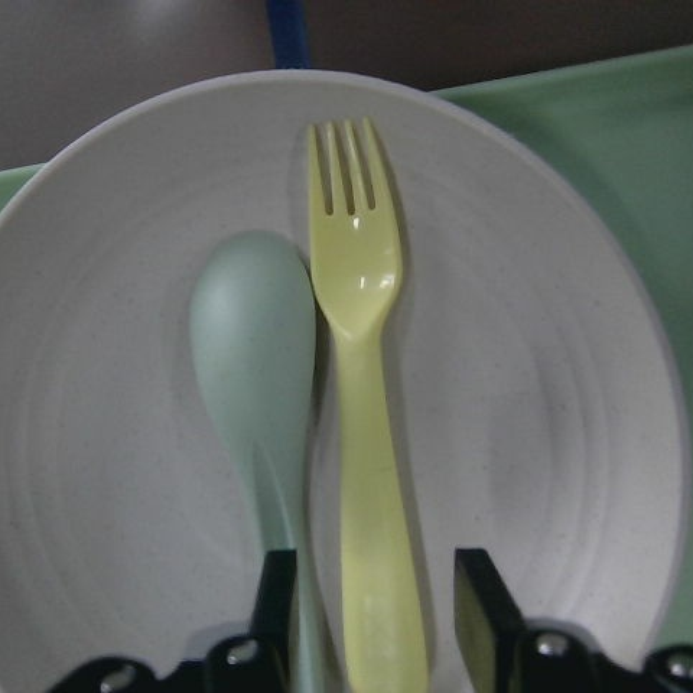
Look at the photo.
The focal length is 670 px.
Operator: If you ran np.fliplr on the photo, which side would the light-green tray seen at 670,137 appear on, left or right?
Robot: left
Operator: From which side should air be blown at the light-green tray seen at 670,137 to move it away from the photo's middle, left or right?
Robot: left
